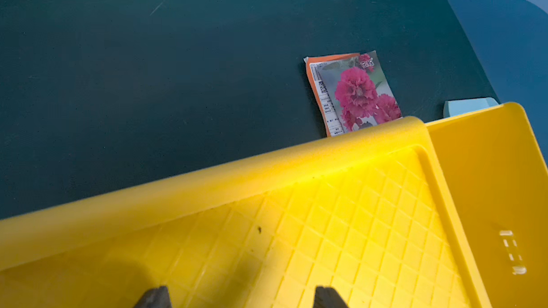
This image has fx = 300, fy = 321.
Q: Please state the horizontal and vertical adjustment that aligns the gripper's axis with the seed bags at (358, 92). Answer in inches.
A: 6 inches to the right / 3 inches down
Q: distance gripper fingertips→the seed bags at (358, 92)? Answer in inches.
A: About 15 inches
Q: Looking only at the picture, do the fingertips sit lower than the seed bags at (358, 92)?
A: Yes
